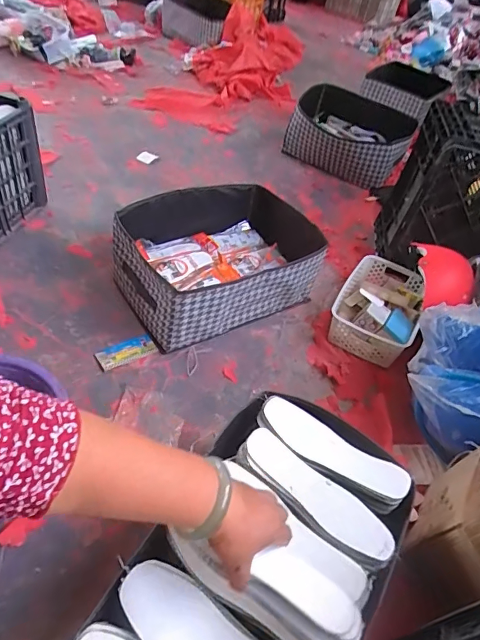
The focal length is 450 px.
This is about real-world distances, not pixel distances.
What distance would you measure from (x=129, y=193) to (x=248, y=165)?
42.8cm

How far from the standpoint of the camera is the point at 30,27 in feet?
6.85

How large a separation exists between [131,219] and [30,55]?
1.52m

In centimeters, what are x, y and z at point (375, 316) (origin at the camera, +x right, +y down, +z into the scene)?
(31.2, -0.9, 102.7)

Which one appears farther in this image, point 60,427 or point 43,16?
point 43,16

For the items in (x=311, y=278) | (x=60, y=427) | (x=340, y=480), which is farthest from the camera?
(x=311, y=278)

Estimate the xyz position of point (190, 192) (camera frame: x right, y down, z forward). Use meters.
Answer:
(-0.121, -0.311, 1.099)

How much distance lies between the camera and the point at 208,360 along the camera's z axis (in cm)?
97.6

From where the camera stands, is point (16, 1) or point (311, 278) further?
point (16, 1)

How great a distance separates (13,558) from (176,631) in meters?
0.34

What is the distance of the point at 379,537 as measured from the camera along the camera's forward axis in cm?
57.9

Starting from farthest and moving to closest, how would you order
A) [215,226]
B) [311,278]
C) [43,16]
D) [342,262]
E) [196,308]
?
[43,16]
[342,262]
[215,226]
[311,278]
[196,308]

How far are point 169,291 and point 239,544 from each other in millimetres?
533

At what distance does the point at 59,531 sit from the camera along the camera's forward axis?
2.312ft

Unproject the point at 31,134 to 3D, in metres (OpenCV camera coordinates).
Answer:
(-0.512, -0.456, 1.109)

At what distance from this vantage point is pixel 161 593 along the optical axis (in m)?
0.49

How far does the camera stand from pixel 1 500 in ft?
1.05

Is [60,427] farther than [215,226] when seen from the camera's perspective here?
No

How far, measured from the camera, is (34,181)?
120.5 centimetres

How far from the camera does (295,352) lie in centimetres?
104.3

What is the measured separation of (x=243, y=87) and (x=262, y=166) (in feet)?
1.62

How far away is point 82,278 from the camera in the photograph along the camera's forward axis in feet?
3.61

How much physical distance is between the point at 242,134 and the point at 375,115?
0.53 meters
